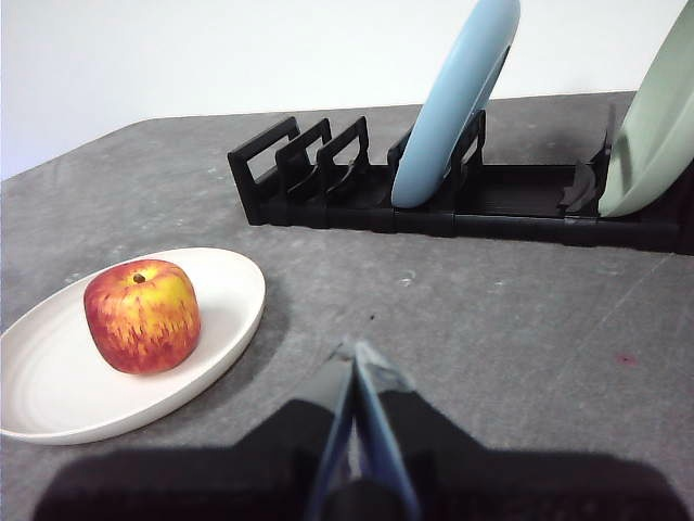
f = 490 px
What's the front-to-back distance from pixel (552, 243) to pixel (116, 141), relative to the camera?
54.7 centimetres

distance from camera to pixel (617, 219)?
36.8 centimetres

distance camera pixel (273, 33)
82.5 centimetres

